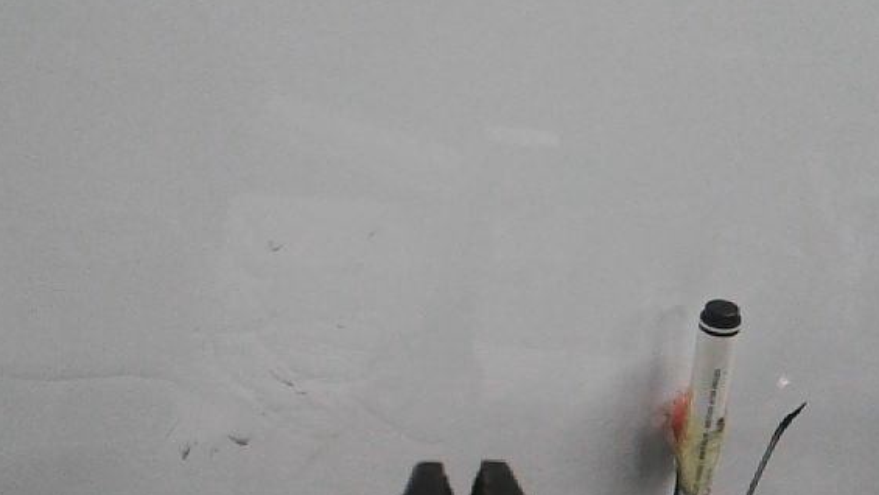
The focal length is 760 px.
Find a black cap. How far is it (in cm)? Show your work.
Location: (721, 315)
Opposite edges: (700, 317), (739, 317)
Apparent size = 739 - 700 = 39 px
Physical size: about 1.5 cm
Depth = focal length * physical size / apparent size = 760 * 1.5 / 39 = 29.2 cm
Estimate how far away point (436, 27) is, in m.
0.228
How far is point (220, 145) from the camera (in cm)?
22.1
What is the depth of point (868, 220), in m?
0.330
